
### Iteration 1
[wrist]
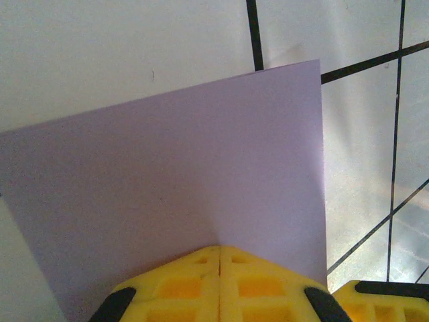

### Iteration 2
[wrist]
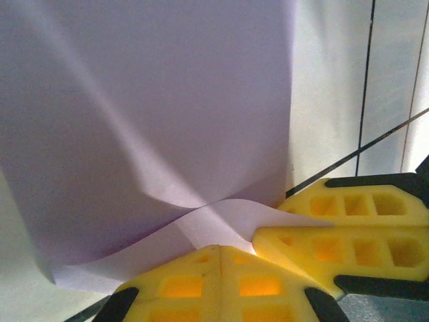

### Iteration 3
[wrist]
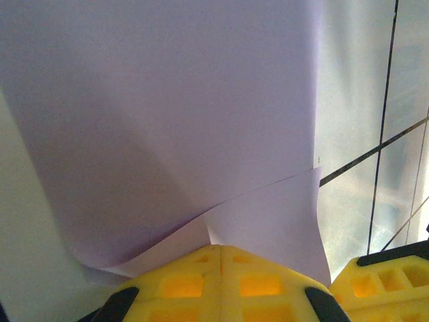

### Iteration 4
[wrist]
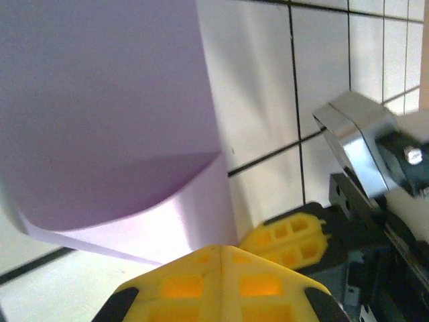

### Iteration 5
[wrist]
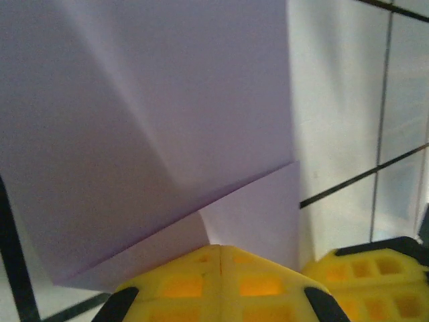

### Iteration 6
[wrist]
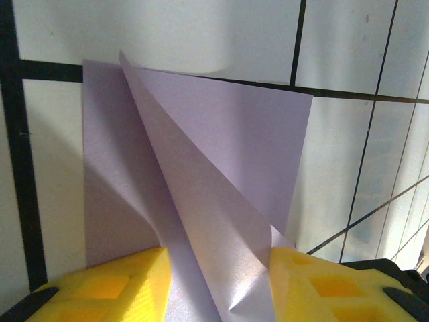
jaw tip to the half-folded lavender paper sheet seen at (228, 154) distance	3.8 cm
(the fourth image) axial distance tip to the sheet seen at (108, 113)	3.8 cm
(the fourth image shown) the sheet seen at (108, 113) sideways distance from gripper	left 4.5 cm
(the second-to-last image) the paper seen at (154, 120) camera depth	7.9 cm
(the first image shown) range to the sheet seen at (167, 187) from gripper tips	3.4 cm
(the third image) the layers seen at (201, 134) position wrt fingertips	left 0.5 cm / up 4.4 cm / forward 0.7 cm
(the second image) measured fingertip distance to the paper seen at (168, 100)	5.6 cm
